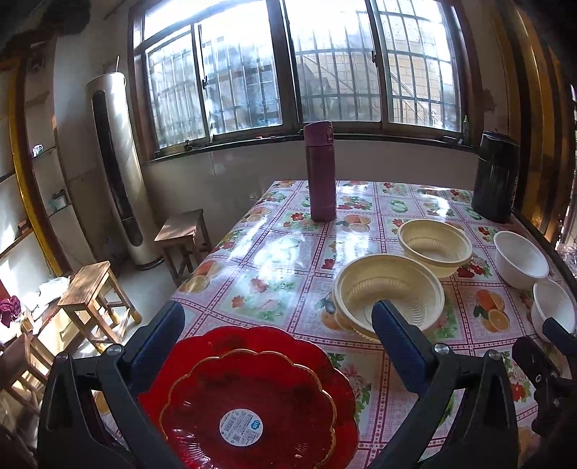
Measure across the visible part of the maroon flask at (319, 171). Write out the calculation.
Physical size ≈ 6.2 cm
Edges: (306, 173), (335, 170)
Size in the image = sqrt((335 - 306)^2 + (173 - 170)^2) = 29 px
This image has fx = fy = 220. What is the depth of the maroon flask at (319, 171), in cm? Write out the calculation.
Depth = focal length * physical size / size in the image = 220 * 6.2 / 29 = 47.0 cm
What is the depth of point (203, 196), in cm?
166.7
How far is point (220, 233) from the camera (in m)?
1.803
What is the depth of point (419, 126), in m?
1.077
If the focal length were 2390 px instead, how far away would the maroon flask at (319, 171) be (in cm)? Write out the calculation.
Depth = focal length * physical size / size in the image = 2390 * 6.2 / 29 = 511.0 cm
